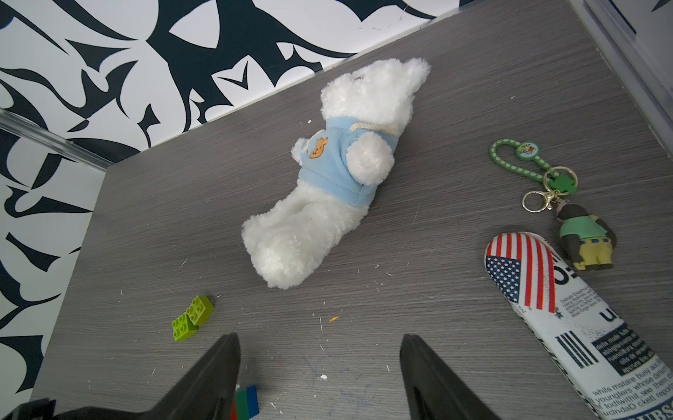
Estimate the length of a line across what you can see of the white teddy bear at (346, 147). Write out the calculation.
Real span ≈ 28.1 cm
Edge pixels: (267, 282), (398, 60)
Span in the image = √((398 - 267)² + (282 - 60)²) = 258 px
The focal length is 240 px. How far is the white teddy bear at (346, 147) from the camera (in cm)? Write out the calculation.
Distance from the camera = focal length · real span / span in the image = 240 · 28.1 / 258 = 26.1 cm
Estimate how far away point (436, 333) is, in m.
0.262
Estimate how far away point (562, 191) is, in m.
0.254
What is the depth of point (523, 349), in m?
0.228
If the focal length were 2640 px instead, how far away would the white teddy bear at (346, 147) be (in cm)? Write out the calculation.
Distance from the camera = focal length · real span / span in the image = 2640 · 28.1 / 258 = 287.5 cm
